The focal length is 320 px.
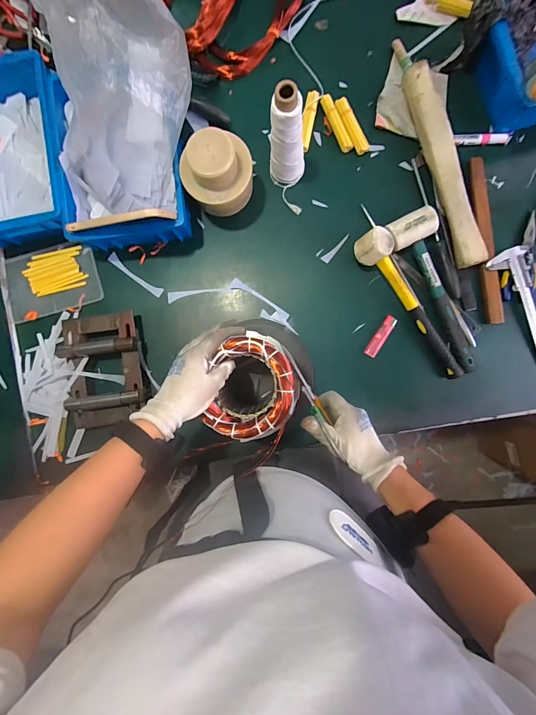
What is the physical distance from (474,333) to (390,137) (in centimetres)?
37.3

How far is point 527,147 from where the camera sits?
0.555m

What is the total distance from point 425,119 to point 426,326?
0.336 m

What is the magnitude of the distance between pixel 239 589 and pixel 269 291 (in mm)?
461

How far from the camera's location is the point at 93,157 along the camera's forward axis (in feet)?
1.716

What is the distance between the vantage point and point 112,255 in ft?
2.005

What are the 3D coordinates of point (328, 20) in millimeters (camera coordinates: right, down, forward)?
(107, -596, 575)

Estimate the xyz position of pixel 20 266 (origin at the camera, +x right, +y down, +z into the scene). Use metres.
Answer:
(-0.474, -0.175, 0.621)

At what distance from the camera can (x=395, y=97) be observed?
56.1 centimetres

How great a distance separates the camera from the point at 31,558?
0.906ft

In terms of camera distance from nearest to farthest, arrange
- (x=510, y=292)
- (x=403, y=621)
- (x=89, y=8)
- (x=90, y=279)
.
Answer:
(x=403, y=621) < (x=89, y=8) < (x=510, y=292) < (x=90, y=279)

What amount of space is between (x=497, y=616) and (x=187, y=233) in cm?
66.2

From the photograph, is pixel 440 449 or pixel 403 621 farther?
pixel 440 449

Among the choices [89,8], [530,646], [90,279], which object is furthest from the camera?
[90,279]

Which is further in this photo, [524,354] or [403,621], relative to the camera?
[524,354]

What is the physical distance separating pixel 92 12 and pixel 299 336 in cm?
49.8

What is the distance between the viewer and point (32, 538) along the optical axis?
0.935 feet

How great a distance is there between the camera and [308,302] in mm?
591

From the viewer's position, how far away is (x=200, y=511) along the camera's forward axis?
396mm

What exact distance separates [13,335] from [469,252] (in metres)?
0.826

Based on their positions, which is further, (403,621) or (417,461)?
(417,461)

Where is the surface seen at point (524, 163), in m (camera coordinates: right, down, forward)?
(0.440, -0.332, 0.556)

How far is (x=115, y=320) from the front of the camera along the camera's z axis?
581mm
